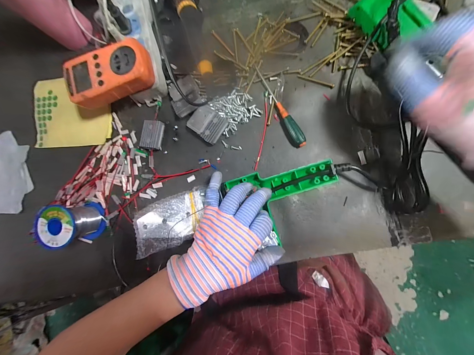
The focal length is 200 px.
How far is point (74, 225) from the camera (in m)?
0.298
